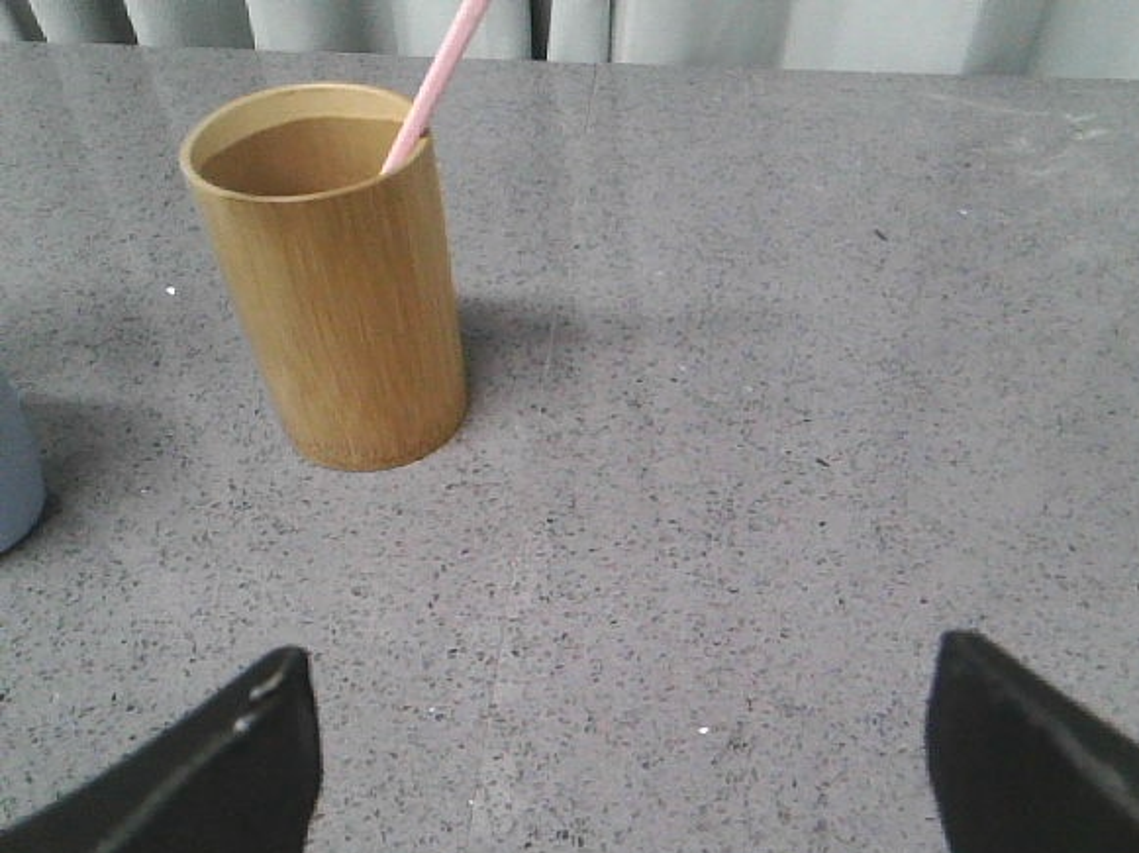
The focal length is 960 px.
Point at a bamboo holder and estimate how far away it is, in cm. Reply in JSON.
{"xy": [328, 244], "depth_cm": 31.1}
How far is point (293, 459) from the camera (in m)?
0.401
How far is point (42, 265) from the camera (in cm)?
49.2
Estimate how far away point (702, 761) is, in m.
0.312
